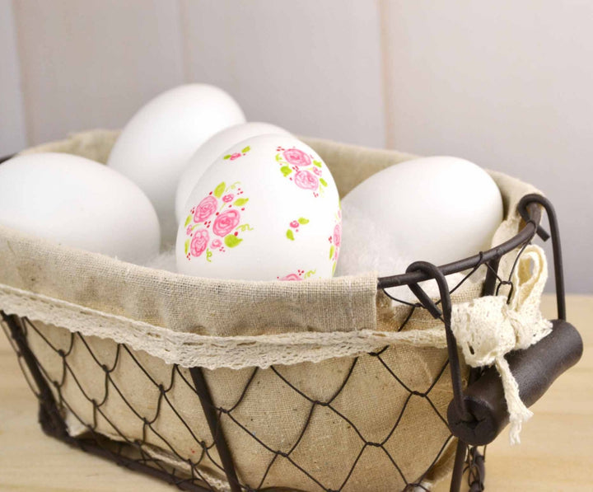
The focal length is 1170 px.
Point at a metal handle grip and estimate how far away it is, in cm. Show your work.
Pixel: (528, 381)
Endpoints: (455, 435), (577, 331)
Size in pixels = √((577 − 455)² + (435 − 331)²) = 160 px
True size ≈ 4.7 cm
Depth = focal length × true size / size in pixels = 1170 × 4.7 / 160 = 34.4 cm
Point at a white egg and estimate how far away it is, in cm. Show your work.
Pixel: (419, 216)
Endpoints: (345, 237), (498, 191)
Size in pixels = √((498 − 345)² + (237 − 191)²) = 160 px
True size ≈ 5.7 cm
Depth = focal length × true size / size in pixels = 1170 × 5.7 / 160 = 41.7 cm
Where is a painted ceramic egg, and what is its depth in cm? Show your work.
Pixel: (262, 214)
Endpoints: (176, 247), (336, 188)
Size in pixels = √((336 − 176)² + (247 − 188)²) = 171 px
True size ≈ 5.5 cm
Depth = focal length × true size / size in pixels = 1170 × 5.5 / 171 = 37.6 cm
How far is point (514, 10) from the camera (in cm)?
52.5
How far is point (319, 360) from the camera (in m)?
0.356
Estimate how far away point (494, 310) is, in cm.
34.0
